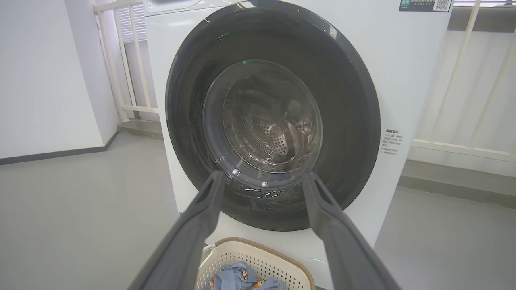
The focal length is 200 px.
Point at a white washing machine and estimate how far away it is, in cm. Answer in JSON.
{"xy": [292, 77], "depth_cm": 36.9}
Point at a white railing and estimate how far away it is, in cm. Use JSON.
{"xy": [429, 144], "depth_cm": 110.4}
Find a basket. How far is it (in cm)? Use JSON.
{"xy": [231, 250], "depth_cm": 58.3}
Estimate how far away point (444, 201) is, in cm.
97.3
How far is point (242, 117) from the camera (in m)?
0.486
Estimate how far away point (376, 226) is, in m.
0.424
